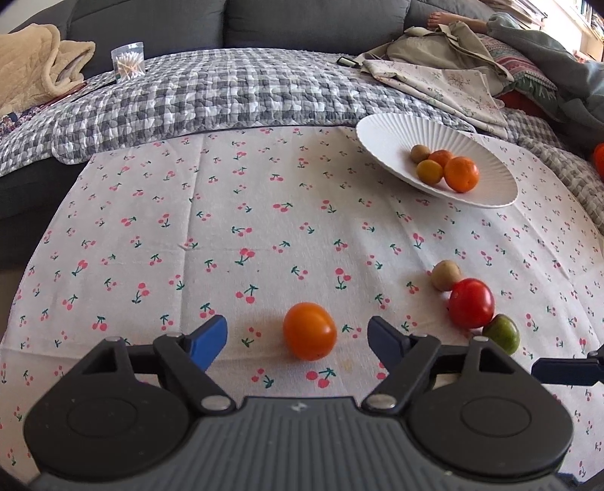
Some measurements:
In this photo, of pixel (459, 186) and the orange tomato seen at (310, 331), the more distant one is pixel (459, 186).
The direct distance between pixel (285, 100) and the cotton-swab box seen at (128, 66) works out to 0.367 m.
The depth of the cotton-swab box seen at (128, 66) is 0.400 m.
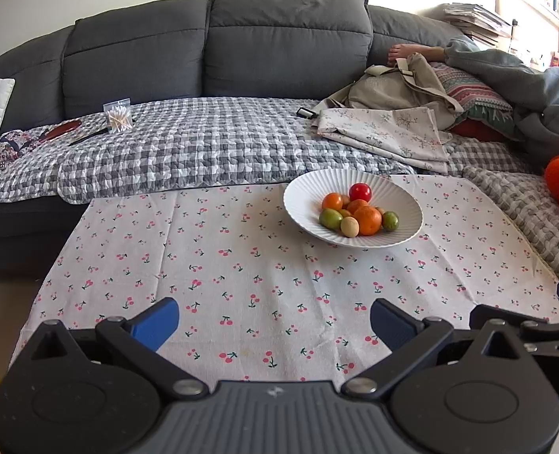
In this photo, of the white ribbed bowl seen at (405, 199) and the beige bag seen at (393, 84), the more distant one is the beige bag.
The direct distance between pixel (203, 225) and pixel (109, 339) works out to 0.375 m.
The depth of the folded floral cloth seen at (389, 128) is 0.671 m.
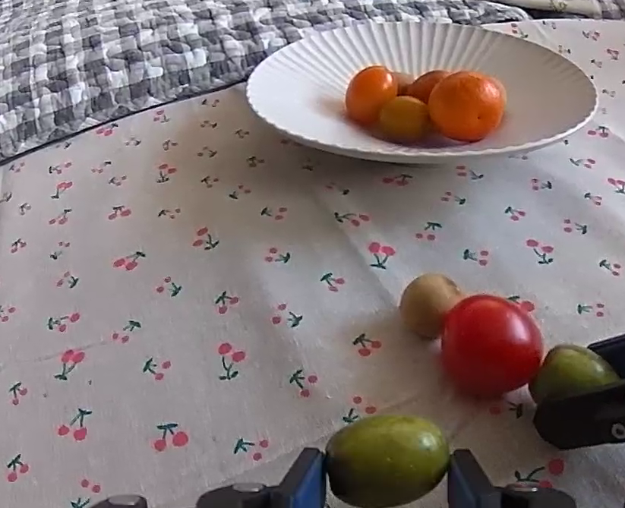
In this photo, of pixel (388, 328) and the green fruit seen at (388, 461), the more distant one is pixel (388, 328).
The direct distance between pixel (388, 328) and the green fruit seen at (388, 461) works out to 0.101 m.
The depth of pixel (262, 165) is 0.335 m.
